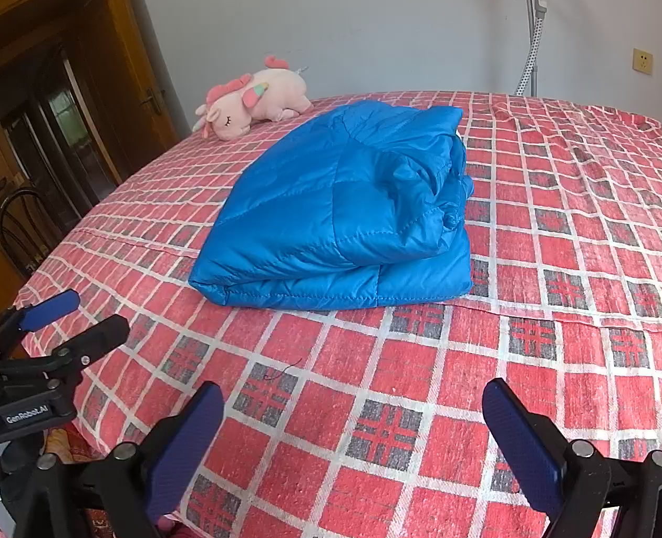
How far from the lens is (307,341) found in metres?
0.257

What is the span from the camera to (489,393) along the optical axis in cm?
10.1

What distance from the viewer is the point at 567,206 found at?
30.6cm

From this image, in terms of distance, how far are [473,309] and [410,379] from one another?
3.18 inches

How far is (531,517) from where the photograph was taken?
0.390 feet

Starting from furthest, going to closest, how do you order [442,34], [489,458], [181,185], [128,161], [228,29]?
[128,161] → [228,29] → [442,34] → [181,185] → [489,458]

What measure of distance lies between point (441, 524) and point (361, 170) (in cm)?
25.6

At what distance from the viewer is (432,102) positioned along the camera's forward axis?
67.5 cm

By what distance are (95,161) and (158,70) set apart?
166.1cm

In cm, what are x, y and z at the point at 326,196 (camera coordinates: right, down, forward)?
(-0.4, -5.3, 23.5)

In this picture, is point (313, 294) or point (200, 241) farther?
point (200, 241)

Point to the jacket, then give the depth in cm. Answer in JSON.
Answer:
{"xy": [347, 215], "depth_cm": 21.4}

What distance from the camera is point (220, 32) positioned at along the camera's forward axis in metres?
1.257

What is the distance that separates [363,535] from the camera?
0.456 feet

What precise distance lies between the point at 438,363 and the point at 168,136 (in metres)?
2.176

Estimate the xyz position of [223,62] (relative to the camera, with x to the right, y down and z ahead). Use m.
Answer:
(-0.590, -1.103, 1.396)

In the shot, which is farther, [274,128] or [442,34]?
[442,34]

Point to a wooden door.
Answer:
(106, 63)

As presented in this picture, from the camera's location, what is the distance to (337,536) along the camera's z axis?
0.463 feet
